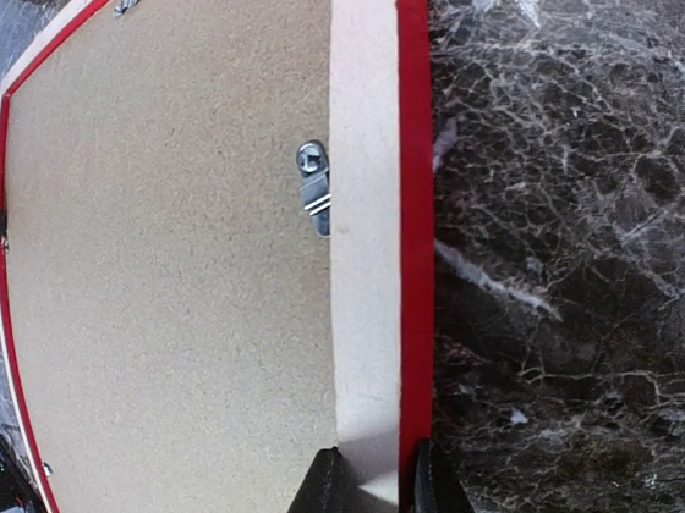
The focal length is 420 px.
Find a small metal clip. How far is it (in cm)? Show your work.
Pixel: (311, 154)
Edges: (310, 142), (322, 236)
Apparent size = √((322 − 310)² + (236 − 142)²) = 95 px
True size ≈ 2.3 cm
Distance = focal length × true size / apparent size = 420 × 2.3 / 95 = 10.2 cm
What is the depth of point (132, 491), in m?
0.15
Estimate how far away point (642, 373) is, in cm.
7.7
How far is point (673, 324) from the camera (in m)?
0.07
